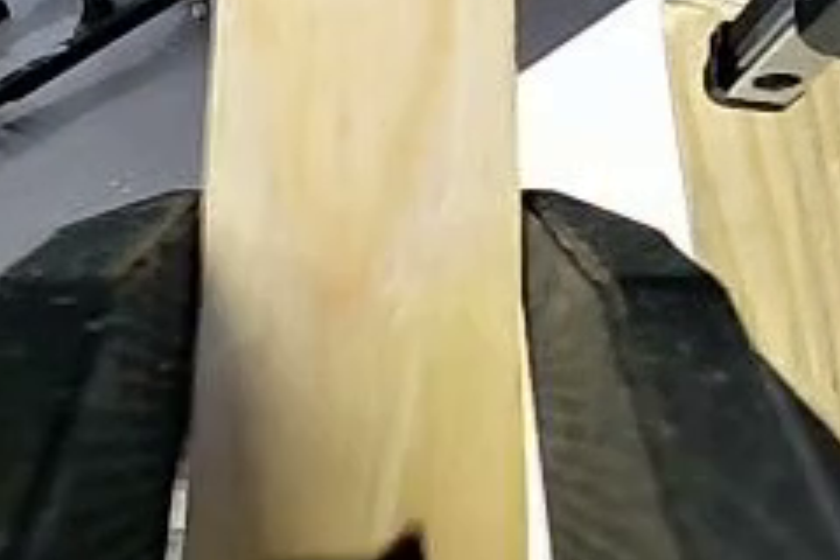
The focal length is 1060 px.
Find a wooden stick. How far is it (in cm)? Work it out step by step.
Position in the image: (358, 421)
Edges: (208, 281), (519, 281)
Apparent span = 519 - 208 = 311 px
True span: about 2.7 cm
Depth = focal length * true span / apparent span = 1060 * 2.7 / 311 = 9.2 cm
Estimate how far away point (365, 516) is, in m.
0.085
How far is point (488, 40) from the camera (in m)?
0.097
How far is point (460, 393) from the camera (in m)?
0.088
